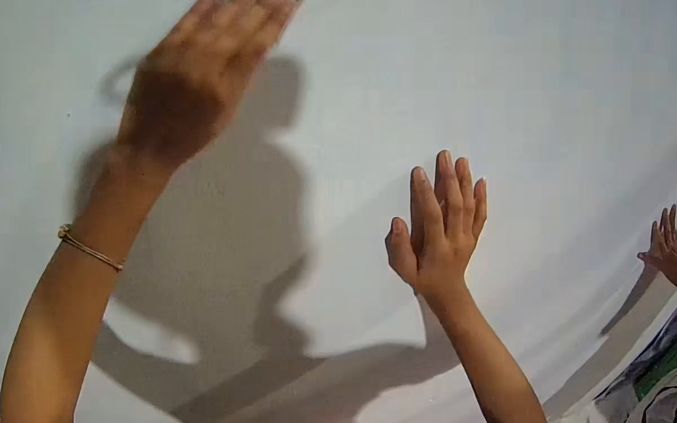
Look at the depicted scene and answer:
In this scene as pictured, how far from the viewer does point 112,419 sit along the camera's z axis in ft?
2.761

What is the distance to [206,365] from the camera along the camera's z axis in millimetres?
436

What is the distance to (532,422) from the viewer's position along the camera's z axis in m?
0.306

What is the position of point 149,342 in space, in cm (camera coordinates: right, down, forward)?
(-23.9, 16.7, 37.3)

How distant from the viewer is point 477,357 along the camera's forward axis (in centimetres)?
33.9

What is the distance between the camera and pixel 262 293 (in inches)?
14.18

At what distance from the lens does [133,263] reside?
0.306 meters

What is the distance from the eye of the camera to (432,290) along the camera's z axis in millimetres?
350

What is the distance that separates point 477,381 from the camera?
13.45 inches

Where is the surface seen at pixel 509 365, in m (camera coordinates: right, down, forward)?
(0.204, 0.165, 0.334)

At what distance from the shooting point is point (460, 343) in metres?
0.352
